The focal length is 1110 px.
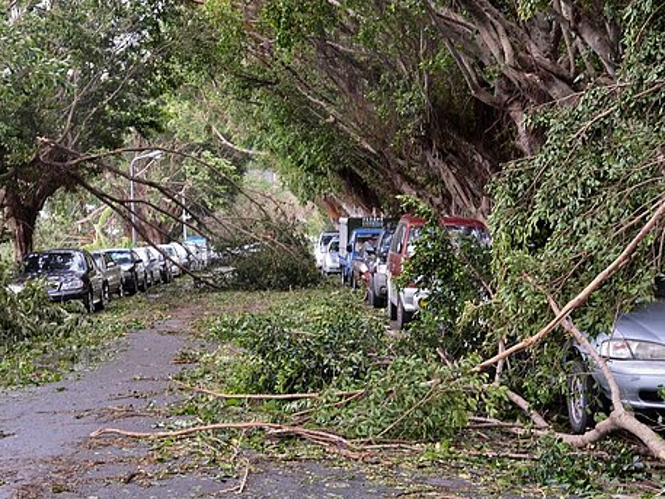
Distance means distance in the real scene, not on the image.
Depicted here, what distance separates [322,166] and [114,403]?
26157 mm

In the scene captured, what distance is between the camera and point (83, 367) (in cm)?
1542

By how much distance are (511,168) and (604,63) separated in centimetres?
436

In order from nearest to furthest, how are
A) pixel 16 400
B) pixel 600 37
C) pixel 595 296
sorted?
pixel 595 296
pixel 16 400
pixel 600 37

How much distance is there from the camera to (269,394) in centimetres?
1078

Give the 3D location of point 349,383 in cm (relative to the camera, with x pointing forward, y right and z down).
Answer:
(1037, 16, 125)

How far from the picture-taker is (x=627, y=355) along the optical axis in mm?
9165

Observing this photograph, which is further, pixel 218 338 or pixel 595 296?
pixel 218 338

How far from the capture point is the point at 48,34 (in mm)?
24394

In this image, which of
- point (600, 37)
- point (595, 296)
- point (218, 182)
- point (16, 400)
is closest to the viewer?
point (595, 296)

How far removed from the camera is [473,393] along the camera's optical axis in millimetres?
9649

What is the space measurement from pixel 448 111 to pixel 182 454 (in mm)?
19408

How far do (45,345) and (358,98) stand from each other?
12.8m

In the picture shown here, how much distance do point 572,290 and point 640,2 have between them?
3.77 m

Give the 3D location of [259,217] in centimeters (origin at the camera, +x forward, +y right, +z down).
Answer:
(3446, -227, -100)

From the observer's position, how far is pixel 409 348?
11.9 metres

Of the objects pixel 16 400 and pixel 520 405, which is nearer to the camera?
pixel 520 405

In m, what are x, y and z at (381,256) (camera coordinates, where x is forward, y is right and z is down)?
(24.28, 1.08, 0.16)

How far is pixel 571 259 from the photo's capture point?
32.5ft

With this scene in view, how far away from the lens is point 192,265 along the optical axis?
42942mm

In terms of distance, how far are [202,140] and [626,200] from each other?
45789 mm

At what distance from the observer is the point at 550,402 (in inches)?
416

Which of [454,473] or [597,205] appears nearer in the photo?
[454,473]
